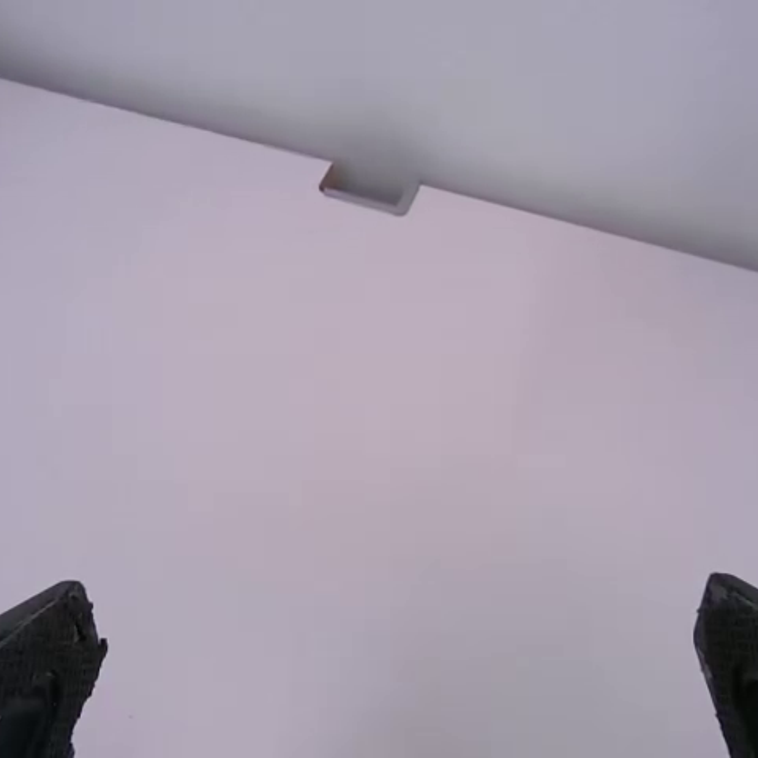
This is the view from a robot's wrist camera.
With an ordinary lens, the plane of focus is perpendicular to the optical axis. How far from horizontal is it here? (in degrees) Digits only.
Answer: 29
